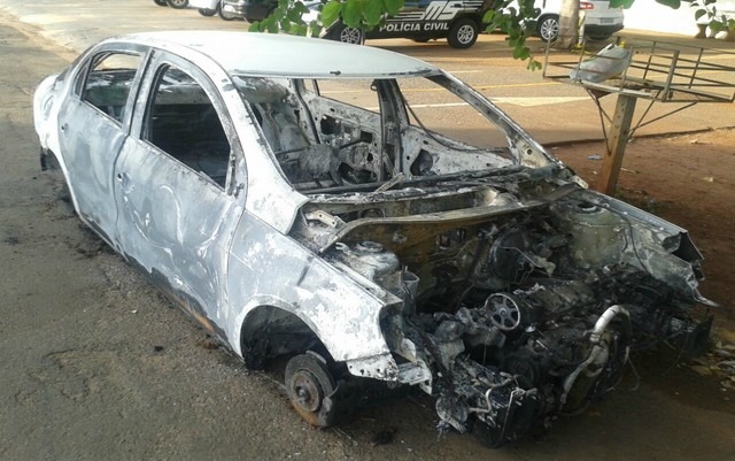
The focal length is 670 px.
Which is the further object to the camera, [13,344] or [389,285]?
[13,344]

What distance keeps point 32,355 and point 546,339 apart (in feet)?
8.66

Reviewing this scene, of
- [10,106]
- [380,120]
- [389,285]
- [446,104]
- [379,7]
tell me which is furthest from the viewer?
[446,104]

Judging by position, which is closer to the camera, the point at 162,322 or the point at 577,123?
the point at 162,322

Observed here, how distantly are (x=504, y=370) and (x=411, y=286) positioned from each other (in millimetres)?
582

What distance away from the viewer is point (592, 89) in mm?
5504

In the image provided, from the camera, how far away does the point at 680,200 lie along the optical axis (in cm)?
709

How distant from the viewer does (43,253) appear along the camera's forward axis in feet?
15.4

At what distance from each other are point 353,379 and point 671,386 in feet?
6.58

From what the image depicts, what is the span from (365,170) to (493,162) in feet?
3.19

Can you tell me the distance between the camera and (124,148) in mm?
3889

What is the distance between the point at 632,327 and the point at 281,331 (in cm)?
169

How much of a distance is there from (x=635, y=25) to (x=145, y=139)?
23.8 m

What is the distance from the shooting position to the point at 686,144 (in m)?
9.72

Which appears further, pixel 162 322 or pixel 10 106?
pixel 10 106

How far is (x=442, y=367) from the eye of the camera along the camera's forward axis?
2732mm

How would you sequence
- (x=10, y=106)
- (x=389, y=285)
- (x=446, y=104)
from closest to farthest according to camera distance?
(x=389, y=285) → (x=10, y=106) → (x=446, y=104)

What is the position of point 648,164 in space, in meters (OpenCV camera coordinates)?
(3.56, -0.83, 8.44)

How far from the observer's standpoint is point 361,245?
2994mm

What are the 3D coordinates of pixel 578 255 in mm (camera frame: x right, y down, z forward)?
(1210, 145, 3824)

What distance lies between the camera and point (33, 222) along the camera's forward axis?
203 inches

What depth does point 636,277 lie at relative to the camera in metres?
3.54

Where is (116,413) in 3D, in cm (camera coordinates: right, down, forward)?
(-119, 87, 316)
